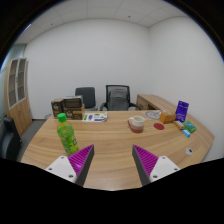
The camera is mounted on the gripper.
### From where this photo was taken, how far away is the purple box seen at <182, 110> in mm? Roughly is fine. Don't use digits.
Five hundred eighty-three millimetres.

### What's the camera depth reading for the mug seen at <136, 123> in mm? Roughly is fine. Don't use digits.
Four hundred eighty-four millimetres.

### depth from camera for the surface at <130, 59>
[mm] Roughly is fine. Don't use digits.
One thousand six hundred six millimetres.

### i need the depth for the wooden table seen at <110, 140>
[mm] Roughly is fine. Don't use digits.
Four hundred forty-six millimetres.

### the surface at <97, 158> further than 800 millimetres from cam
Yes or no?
No.

